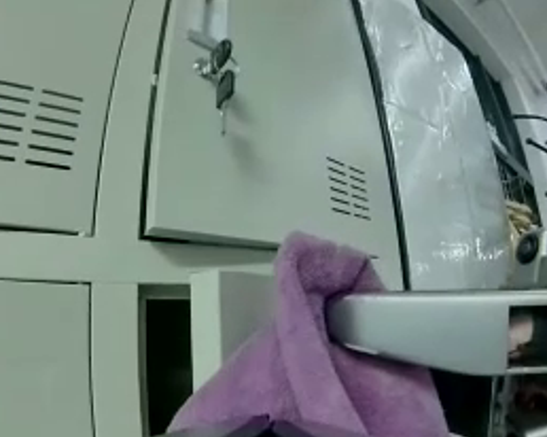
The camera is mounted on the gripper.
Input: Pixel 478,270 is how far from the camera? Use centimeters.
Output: 46 cm
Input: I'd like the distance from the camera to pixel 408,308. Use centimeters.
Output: 12 cm
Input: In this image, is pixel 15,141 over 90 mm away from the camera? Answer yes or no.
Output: Yes
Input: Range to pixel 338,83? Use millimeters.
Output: 377 mm
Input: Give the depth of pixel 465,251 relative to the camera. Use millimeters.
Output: 448 mm
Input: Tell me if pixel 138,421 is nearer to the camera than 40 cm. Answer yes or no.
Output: Yes
